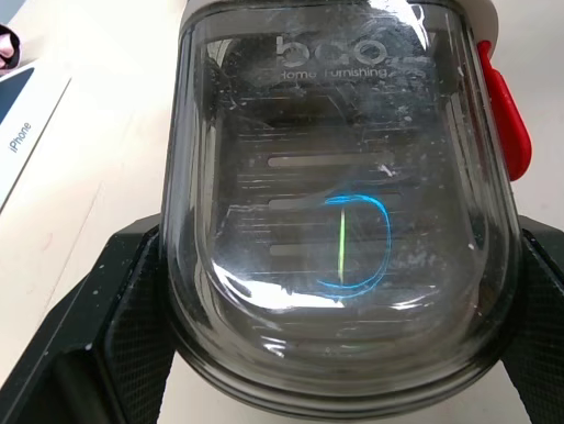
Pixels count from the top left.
Along the camera's viewing axis, the surface at (x=348, y=59) is 8.5 centimeters out.
Measured in 3D, the distance from the surface at (x=218, y=166) to the surface at (x=450, y=269) is 4.5 centimeters.
The range from the camera to the surface at (x=450, y=269) is 7.2 centimeters.
The camera is separated from the surface at (x=322, y=20) by 8.8 centimeters.
